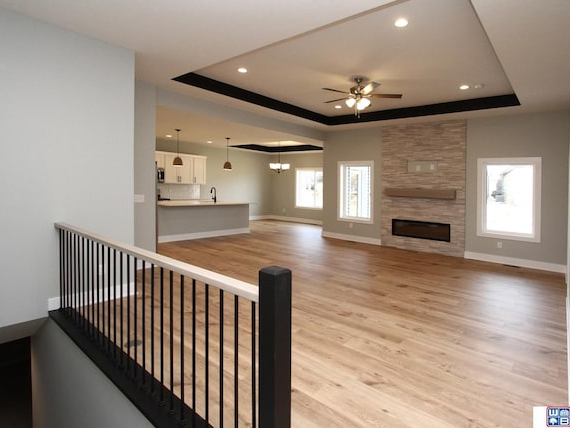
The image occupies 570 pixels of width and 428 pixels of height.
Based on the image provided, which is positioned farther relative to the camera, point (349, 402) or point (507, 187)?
point (507, 187)

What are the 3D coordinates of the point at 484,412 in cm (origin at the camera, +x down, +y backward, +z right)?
(116, -198, 116)

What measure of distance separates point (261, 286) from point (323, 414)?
3.64ft

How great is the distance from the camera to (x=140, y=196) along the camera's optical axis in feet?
16.3

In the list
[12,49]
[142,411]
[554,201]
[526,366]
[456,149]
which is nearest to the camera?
[142,411]

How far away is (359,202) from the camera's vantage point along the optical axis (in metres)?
8.44

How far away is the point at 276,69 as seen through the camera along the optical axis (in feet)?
15.3

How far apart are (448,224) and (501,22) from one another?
4666 mm

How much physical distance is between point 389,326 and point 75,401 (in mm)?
2896

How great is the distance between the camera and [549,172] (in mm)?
5605

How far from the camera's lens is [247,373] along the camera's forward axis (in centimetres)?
238

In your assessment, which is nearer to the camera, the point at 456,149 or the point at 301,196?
the point at 456,149

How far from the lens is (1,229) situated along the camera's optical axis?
9.75 feet

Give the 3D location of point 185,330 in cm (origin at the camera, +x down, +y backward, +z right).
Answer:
(102, -305, -87)

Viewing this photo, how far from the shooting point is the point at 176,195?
35.8ft

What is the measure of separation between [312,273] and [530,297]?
9.25 feet

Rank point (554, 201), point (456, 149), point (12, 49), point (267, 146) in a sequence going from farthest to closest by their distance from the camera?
point (267, 146) → point (456, 149) → point (554, 201) → point (12, 49)

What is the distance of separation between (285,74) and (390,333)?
3.65 meters

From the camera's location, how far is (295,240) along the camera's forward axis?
27.6ft

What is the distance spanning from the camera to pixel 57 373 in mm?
3429

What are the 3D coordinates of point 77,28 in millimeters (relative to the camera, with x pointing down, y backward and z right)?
(-1703, -3219, -1902)

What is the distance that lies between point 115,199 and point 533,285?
5.46m

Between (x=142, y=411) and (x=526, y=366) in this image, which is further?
(x=526, y=366)
